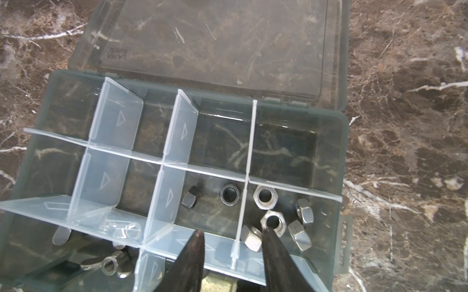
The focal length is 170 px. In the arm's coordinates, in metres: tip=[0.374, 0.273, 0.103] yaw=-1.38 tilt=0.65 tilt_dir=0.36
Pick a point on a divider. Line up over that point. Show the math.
Divider: at (243, 202)
Spot straight below the gripper: (237, 222)
Error right in the image ~ 0.005 m
Error up in the image ~ 0.013 m
Image right, in the arm's axes = (cos(yaw), sin(yaw)) = (cos(-1.38), sin(-1.38)) = (0.190, -0.982)
Image up, in the arm's axes = (-sin(yaw), cos(yaw)) = (0.982, 0.190)
Move = error right * image right + error up * image up = 0.005 * (0.190, -0.982) + 0.013 * (0.982, 0.190) = (0.014, -0.002) m
Target = tip + move = (0.374, 0.273) + (0.014, -0.002) = (0.388, 0.271) m
Length of the move = sqrt(0.014**2 + (-0.002)**2) = 0.014 m
Lined up to begin with (within 0.02 m)? 0.014 < 0.02, so yes
